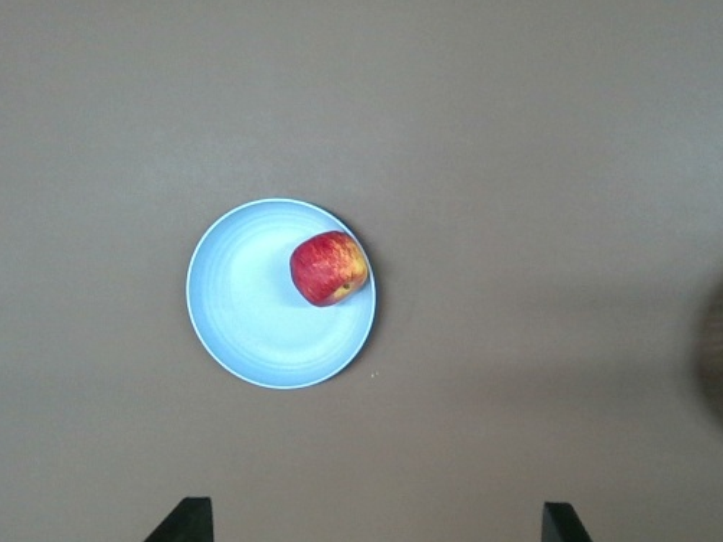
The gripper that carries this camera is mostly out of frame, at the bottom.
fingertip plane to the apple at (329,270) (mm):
368
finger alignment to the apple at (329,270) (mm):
left: 69 and up: 80
